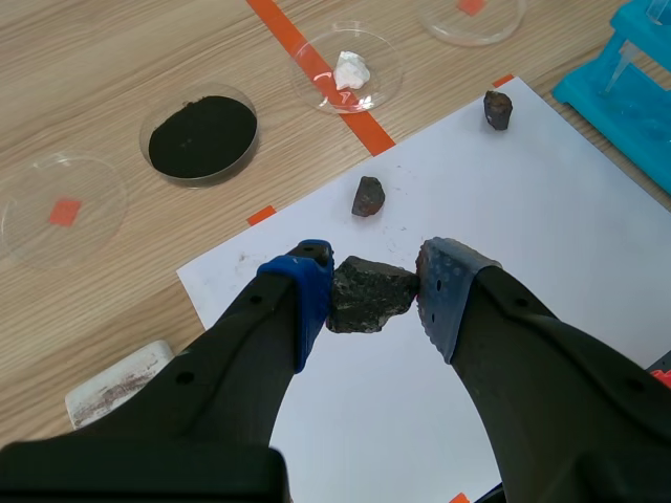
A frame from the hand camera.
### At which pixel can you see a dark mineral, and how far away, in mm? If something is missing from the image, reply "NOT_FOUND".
(367, 294), 141 millimetres

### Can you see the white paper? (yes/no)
yes

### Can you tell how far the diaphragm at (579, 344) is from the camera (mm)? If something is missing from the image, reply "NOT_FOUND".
NOT_FOUND

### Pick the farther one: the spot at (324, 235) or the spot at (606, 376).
the spot at (324, 235)

